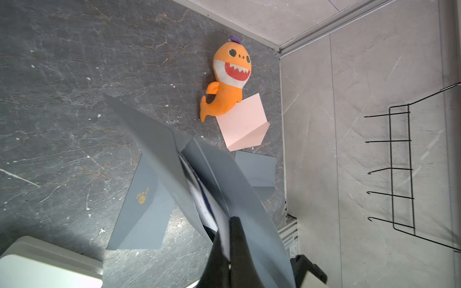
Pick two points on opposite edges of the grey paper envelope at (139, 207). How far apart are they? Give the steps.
Actual size ≈ 11.0 cm
Edge pixels: (123, 201), (169, 218)
Size in pixels = √((169 - 123)² + (218 - 201)²) = 49 px
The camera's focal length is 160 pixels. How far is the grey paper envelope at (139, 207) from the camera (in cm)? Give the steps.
Distance = focal length · actual size / size in pixels = 160 · 11.0 / 49 = 35.9 cm
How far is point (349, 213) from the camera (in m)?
0.584
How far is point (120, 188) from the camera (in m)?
0.343
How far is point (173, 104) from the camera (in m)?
0.418
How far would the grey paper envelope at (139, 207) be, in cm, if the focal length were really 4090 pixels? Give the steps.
Distance = focal length · actual size / size in pixels = 4090 · 11.0 / 49 = 918.2 cm
